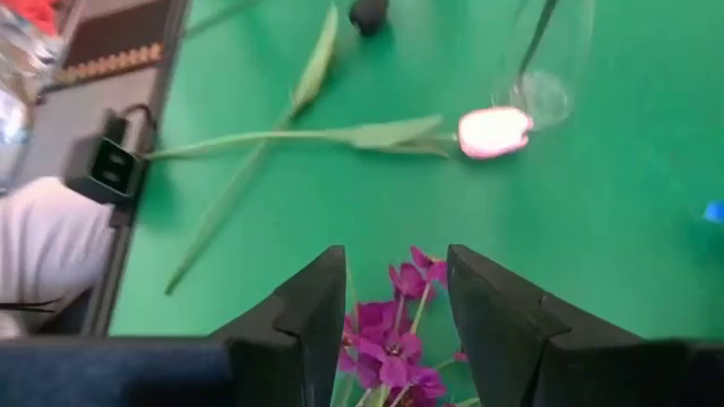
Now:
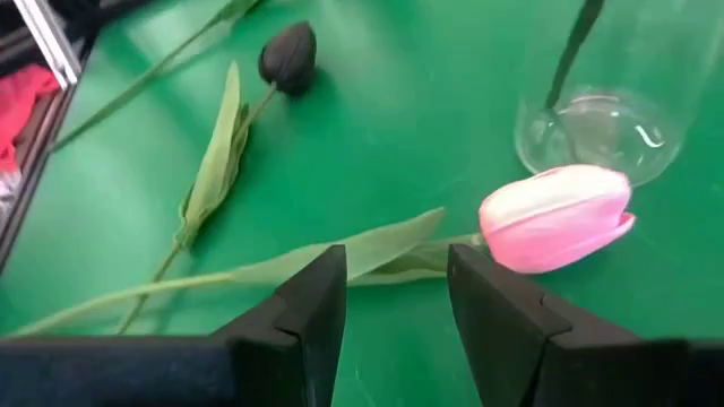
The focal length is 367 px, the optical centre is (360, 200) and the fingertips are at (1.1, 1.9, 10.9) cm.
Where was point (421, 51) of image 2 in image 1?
[457, 22]
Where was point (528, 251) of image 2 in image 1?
[478, 146]
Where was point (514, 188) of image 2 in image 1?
[479, 114]
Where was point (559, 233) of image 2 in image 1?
[494, 139]
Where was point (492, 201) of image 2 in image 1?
[466, 119]
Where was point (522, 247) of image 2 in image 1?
[476, 144]
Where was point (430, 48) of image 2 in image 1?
[462, 21]
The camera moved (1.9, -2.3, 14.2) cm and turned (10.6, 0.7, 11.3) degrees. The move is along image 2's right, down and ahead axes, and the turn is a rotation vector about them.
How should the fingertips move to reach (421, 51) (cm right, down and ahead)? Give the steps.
Same point in image 1: (457, 22)
Lens distortion: small
Without the rotation = (457, 22) rotated by (-10.6, -0.7, -11.3) degrees = (418, 86)
Shift in y = 86 - 51 = 35 px
Pixels from centre = 86 - 200 = -114 px
Depth = (focal length * move down - pixels from centre * move ahead) / shift = (367 * (-2.3) - (-114) * 14.2) / 35 = (-844.1 - (-1618.8)) / 35 = 774.7 / 35 = 22.1 cm
Right of the camera = (x - centre x) * depth / focal length = (421 - 360) * 22.1 / 367 = 3.7 cm
Down from the camera = (y - centre y) * depth / focal length = (51 - 200) * 22.1 / 367 = -9.0 cm
Offset = (right, down, depth) - fingertips = (3.7, -9.0, 22.1) - (1.1, 1.9, 10.9) = (2.6, -10.9, 11.2) cm
Would closing now pinch that exact spot? no
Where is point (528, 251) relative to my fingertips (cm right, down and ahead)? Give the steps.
Same point in image 1: (478, 146)
Lens distortion: small
Without the rotation = (478, 146) rotated by (-10.6, -0.7, -11.3) degrees = (465, 193)
Shift in x = 465 - 528 = -63 px
Pixels from centre = 465 - 360 = 105 px
Depth = (focal length * move right - pixels from centre * move ahead) / shift = (367 * 1.9 - 105 * 14.2) / (-63) = (697.3 - 1491) / (-63) = -793.7 / (-63) = 12.6 cm
Right of the camera = (x - centre x) * depth / focal length = (528 - 360) * 12.6 / 367 = 5.8 cm
Down from the camera = (y - centre y) * depth / focal length = (251 - 200) * 12.6 / 367 = 1.8 cm
Offset = (right, down, depth) - fingertips = (5.8, 1.8, 12.6) - (1.1, 1.9, 10.9) = (4.7, -0.1, 1.7) cm
Would closing now pinch that exact spot? no
